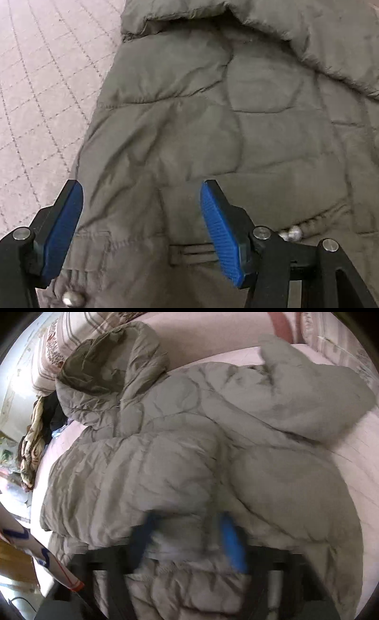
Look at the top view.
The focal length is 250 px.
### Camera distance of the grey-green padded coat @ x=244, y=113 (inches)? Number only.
7.2

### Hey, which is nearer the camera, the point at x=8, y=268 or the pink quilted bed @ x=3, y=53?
point at x=8, y=268

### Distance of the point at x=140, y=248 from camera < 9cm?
no

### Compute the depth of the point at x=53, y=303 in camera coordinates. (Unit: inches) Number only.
4.0

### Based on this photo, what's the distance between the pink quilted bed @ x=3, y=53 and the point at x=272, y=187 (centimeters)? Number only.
32.8

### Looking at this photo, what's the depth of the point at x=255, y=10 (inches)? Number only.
7.9

